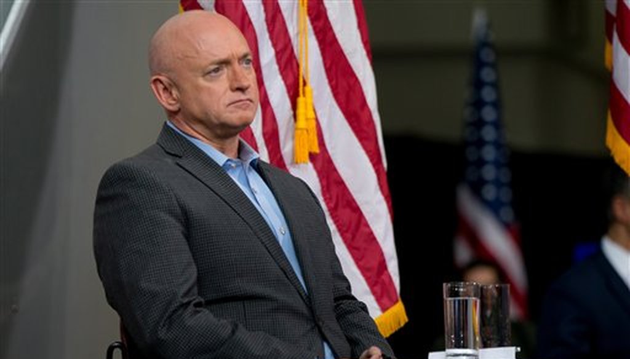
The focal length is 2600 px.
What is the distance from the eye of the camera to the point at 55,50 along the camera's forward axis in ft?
23.5

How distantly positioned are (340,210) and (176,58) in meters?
1.74

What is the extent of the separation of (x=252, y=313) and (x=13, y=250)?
1878 mm

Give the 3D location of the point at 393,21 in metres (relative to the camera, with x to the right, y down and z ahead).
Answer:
(0.39, -0.78, 12.85)

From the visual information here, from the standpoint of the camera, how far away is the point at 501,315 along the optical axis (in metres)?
5.14

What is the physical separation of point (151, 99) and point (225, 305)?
8.27 feet

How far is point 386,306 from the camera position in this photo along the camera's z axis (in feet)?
23.3

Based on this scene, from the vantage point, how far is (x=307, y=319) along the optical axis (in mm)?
5234

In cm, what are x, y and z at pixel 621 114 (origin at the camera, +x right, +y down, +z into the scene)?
(89, -19, 754)

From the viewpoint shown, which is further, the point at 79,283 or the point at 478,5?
the point at 478,5

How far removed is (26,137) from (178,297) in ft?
7.33

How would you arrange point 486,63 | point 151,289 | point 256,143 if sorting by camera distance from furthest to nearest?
point 486,63, point 256,143, point 151,289

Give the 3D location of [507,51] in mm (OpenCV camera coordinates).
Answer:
(977, -650, 13172)

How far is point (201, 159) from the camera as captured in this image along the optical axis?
5.24 meters

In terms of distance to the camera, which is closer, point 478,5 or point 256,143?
point 256,143

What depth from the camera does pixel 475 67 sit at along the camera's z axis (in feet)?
42.4

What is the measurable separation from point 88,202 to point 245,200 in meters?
2.17

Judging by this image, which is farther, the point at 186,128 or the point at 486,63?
the point at 486,63

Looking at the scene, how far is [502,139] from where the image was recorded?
12.7 metres

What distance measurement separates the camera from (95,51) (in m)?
7.41

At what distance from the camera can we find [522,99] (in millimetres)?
13055

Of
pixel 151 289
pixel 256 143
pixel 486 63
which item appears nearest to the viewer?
pixel 151 289

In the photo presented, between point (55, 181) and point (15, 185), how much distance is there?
1.19 ft
